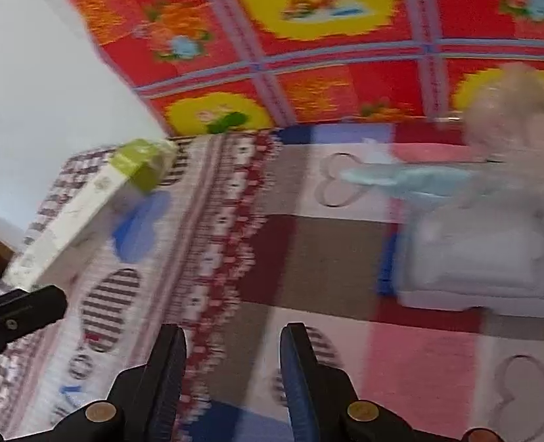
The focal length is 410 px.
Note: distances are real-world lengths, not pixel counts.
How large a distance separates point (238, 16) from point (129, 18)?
97 millimetres

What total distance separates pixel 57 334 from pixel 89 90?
10.81 inches

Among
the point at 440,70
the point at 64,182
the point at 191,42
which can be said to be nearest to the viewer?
the point at 440,70

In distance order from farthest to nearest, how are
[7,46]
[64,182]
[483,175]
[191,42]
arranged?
[64,182], [7,46], [191,42], [483,175]

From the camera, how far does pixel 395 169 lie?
0.856 ft

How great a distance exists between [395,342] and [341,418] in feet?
0.602

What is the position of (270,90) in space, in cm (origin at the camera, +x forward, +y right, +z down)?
(36.2, 0.0, -12.0)

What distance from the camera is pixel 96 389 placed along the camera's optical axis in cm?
30.2

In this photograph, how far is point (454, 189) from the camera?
24.4 cm

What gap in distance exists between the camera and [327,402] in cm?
8.5

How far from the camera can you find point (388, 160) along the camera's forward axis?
0.329m

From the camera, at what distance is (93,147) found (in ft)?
1.699

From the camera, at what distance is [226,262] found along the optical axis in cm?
33.1

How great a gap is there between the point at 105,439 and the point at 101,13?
0.344 meters

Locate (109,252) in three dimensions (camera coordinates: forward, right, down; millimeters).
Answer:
(391, -166, 32)

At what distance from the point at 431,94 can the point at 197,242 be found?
242 millimetres

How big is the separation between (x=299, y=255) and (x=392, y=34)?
18.6cm

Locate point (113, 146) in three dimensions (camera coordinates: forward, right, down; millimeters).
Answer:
(497, -206, -99)

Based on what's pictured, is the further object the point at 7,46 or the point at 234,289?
the point at 7,46

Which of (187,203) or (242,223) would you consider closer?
(242,223)

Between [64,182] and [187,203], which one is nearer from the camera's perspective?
[187,203]

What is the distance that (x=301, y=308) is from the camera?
285 millimetres

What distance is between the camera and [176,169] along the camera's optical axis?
42.2 cm
